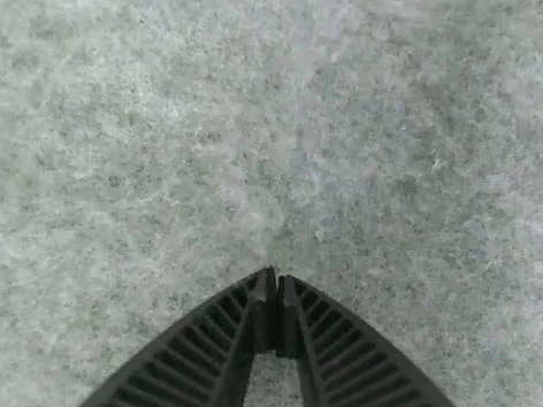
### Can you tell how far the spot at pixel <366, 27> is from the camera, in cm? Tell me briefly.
Relative to the camera, the spot at pixel <366, 27> sits at a depth of 13.9 centimetres.

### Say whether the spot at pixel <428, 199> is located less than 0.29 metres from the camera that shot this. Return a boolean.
True

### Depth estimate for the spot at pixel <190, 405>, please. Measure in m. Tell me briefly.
The spot at pixel <190, 405> has a depth from the camera of 0.088 metres.

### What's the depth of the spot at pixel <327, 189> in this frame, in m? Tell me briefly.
The z-distance from the camera to the spot at pixel <327, 189> is 0.135 metres.

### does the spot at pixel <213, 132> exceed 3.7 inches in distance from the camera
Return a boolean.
True

